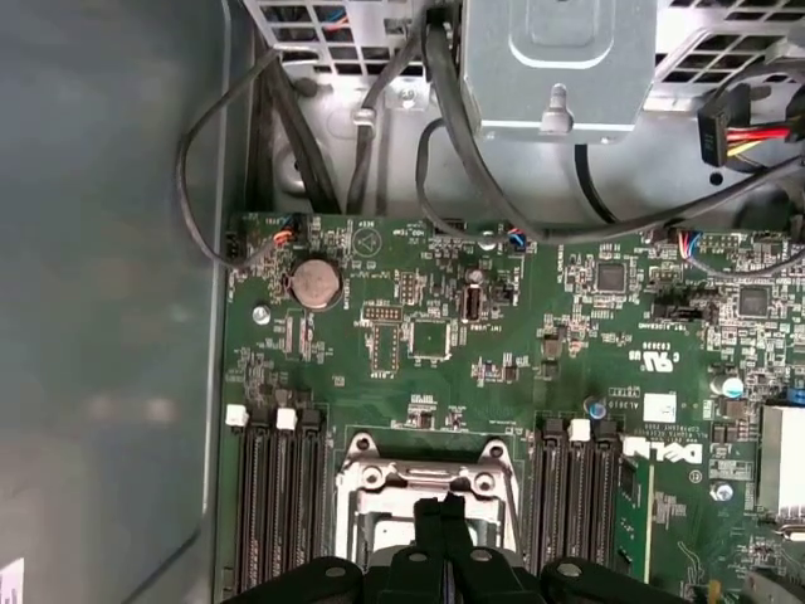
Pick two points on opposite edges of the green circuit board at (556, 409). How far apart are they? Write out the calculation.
Physical span ≈ 22.5 cm
Endpoints: (223, 389), (760, 422)
Span in pixels = √((760 - 223)² + (422 - 389)²) = 538 px
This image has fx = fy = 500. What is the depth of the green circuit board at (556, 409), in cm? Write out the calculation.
Depth = focal length · physical span / span in pixels = 500 · 22.5 / 538 = 20.9 cm
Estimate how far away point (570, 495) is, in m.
0.202
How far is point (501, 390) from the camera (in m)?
0.208
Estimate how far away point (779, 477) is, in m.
0.191
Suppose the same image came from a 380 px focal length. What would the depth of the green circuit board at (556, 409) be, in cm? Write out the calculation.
Depth = focal length · physical span / span in pixels = 380 · 22.5 / 538 = 15.9 cm
